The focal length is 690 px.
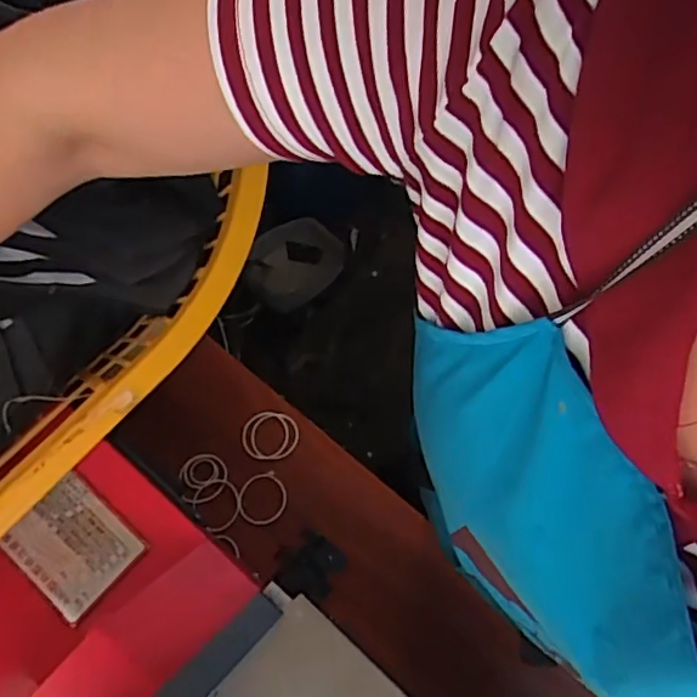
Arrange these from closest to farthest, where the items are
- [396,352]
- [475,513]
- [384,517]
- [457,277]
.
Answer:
[457,277]
[475,513]
[384,517]
[396,352]

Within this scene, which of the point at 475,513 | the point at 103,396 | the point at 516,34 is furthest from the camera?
the point at 103,396

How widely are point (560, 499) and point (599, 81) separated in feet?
0.51

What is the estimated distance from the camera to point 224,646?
15.98 inches

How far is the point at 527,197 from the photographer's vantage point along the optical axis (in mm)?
242

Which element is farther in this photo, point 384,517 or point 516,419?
point 384,517

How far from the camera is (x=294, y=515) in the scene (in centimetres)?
66.1

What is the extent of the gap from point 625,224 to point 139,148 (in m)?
0.22

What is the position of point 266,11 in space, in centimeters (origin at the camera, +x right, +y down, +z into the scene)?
(-3.2, -13.1, 27.0)

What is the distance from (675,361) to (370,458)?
1.17m

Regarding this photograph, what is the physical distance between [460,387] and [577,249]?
92mm

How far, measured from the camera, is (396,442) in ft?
4.57

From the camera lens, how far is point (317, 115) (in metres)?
0.29

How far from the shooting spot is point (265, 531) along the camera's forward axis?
2.141ft

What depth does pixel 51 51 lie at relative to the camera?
1.014 feet

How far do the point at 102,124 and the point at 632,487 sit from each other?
0.27 meters

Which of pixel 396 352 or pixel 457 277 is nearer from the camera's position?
pixel 457 277

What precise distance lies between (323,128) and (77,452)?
250mm

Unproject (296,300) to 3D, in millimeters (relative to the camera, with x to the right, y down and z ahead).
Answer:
(-106, -98, 1420)

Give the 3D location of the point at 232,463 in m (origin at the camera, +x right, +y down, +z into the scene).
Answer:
(-0.113, 0.112, 0.675)

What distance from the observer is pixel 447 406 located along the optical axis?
1.063 feet

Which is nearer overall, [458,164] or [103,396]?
[458,164]

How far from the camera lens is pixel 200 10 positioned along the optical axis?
29.2 cm
